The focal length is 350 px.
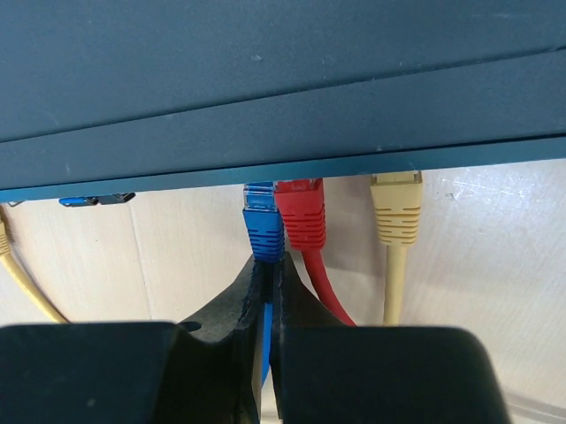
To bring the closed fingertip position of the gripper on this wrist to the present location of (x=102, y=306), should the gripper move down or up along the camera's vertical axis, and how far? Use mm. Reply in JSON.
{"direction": "down", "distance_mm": 37}

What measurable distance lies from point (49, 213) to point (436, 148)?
0.617 ft

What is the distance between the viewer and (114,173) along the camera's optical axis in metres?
0.10

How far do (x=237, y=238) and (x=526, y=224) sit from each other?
106 millimetres

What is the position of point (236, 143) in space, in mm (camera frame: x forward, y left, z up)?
(80, 11, 16)

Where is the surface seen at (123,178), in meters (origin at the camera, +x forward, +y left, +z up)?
(0.098, 0.045, 0.010)

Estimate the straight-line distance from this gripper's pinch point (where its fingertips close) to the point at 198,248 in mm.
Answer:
36

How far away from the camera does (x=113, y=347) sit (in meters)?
0.03

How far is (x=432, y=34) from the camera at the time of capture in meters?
0.06

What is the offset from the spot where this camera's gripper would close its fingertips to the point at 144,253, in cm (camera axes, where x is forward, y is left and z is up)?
(2.4, 6.5, 0.0)

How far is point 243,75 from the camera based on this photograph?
7.0cm

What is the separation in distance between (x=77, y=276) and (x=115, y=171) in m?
0.14

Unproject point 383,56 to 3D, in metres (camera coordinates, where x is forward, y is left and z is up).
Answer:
(0.061, -0.017, 0.028)

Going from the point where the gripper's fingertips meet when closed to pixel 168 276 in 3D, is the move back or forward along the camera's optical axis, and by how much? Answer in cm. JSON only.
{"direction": "forward", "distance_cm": 2.8}

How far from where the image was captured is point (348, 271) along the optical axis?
5.63 inches

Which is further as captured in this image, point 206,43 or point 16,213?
point 16,213

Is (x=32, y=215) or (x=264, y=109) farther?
(x=32, y=215)

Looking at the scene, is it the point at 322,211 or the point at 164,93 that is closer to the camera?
the point at 164,93

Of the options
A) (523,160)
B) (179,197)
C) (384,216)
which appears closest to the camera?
(523,160)

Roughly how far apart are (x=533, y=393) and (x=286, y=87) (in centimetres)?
16.6

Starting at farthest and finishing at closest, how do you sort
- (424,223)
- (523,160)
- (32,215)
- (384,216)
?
(32,215), (424,223), (384,216), (523,160)

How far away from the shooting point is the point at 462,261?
125 mm

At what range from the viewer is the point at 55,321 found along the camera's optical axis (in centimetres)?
23.1

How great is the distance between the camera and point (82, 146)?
0.309ft

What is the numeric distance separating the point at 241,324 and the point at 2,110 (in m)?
0.09

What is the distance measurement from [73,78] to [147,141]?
0.02 metres

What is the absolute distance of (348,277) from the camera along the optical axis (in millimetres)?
144
